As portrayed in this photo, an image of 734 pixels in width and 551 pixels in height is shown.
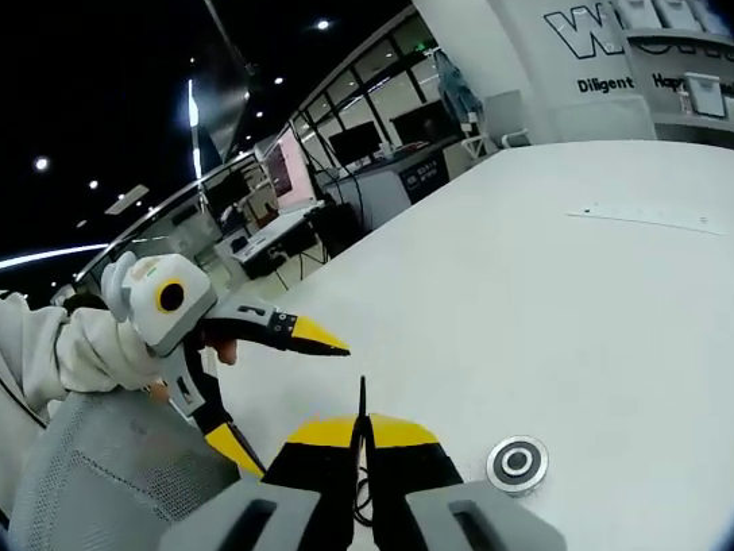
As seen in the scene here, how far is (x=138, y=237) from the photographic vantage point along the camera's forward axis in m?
4.194

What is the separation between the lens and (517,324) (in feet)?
0.841

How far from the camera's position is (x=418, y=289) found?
0.398 metres

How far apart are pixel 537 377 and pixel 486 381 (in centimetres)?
4.6

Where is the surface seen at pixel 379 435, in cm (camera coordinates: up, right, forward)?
(-5.4, 0.5, 8.6)

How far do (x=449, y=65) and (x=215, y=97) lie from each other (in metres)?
2.073

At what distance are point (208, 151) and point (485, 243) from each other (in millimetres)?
5340

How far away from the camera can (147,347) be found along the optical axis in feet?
0.668

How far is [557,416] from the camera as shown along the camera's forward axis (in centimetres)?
15.7

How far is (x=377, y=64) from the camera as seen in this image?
130.29 inches

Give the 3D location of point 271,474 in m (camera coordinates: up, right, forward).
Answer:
(-0.052, -0.024, 0.059)

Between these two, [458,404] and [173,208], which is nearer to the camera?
[458,404]

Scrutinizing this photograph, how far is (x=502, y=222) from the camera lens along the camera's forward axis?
462 millimetres

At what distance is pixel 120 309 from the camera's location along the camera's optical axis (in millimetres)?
159

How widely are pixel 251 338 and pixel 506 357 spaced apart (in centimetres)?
22.7

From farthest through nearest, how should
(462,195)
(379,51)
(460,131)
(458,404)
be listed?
(379,51) > (460,131) > (462,195) > (458,404)

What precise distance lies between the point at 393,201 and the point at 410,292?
2.027 metres

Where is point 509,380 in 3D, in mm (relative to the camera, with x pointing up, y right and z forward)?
(-87, 121, 209)

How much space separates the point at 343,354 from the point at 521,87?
7.911 ft

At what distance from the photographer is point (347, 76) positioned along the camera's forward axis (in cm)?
379.3

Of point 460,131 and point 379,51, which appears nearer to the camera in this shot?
point 460,131

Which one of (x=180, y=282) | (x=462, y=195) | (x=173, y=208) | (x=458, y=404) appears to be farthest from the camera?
(x=173, y=208)

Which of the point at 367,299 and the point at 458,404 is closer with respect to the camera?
the point at 458,404
